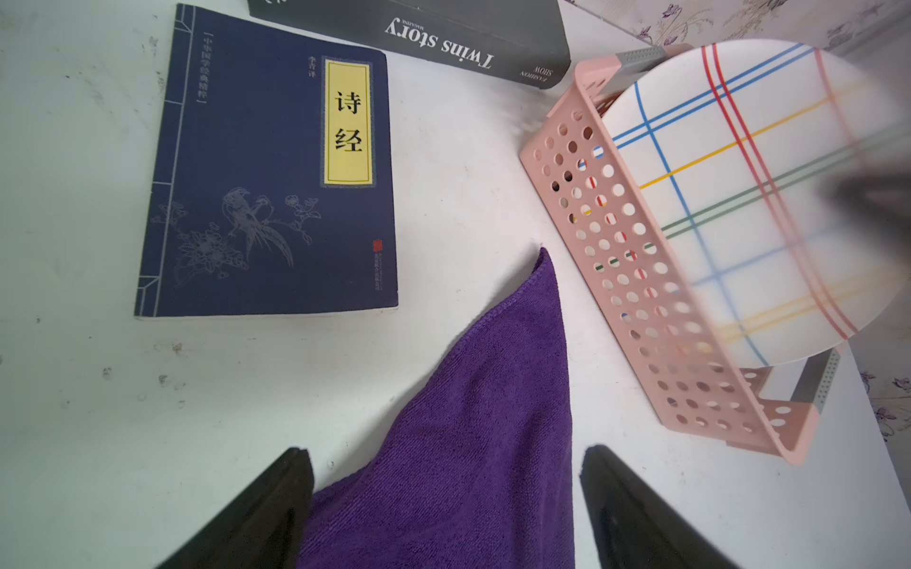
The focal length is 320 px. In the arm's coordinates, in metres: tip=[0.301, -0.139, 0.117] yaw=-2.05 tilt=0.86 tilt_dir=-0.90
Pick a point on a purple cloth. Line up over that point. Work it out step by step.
Purple cloth: at (460, 496)
Spot straight below the gripper: (371, 422)
Error right in the image ≈ 0.052 m
Error up in the image ≈ -0.039 m
Image right, in the arm's axes = (cos(yaw), sin(yaw)) = (cos(-2.05), sin(-2.05)) = (-0.461, -0.887)
Image up, in the arm's axes = (-sin(yaw), cos(yaw)) = (0.887, -0.461)
Move = error right × image right + error up × image up = 0.052 × (-0.461, -0.887) + (-0.039) × (0.887, -0.461) = (-0.059, -0.028) m
New position = tip + move = (0.301, -0.139) + (-0.059, -0.028) = (0.242, -0.167) m
Length of the move = √((-0.059)² + (-0.028)²) = 0.065 m
Lined up already (within 0.02 m)? 0.065 ≥ 0.02, so no
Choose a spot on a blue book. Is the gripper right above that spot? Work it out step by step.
Blue book: at (270, 228)
Spot straight below the gripper: (371, 422)
Error right in the image ≈ -0.068 m
Error up in the image ≈ 0.102 m
Image right, in the arm's axes = (cos(yaw), sin(yaw)) = (cos(-2.05), sin(-2.05)) = (-0.461, -0.887)
Image up, in the arm's axes = (-sin(yaw), cos(yaw)) = (0.887, -0.461)
Move = error right × image right + error up × image up = -0.068 × (-0.461, -0.887) + 0.102 × (0.887, -0.461) = (0.122, 0.013) m
New position = tip + move = (0.301, -0.139) + (0.122, 0.013) = (0.423, -0.126) m
Length of the move = √(0.122² + 0.013²) = 0.123 m
Lined up (within 0.02 m)? 0.123 ≥ 0.02, so no
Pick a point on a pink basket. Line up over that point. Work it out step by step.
Pink basket: at (703, 396)
Spot straight below the gripper: (371, 422)
Error right in the image ≈ 0.234 m
Error up in the image ≈ 0.012 m
Image right, in the arm's axes = (cos(yaw), sin(yaw)) = (cos(-2.05), sin(-2.05)) = (-0.461, -0.887)
Image up, in the arm's axes = (-sin(yaw), cos(yaw)) = (0.887, -0.461)
Move = error right × image right + error up × image up = 0.234 × (-0.461, -0.887) + 0.012 × (0.887, -0.461) = (-0.097, -0.213) m
New position = tip + move = (0.301, -0.139) + (-0.097, -0.213) = (0.204, -0.352) m
Length of the move = √((-0.097)² + (-0.213)²) = 0.234 m
Lined up already (within 0.02 m)? 0.234 ≥ 0.02, so no
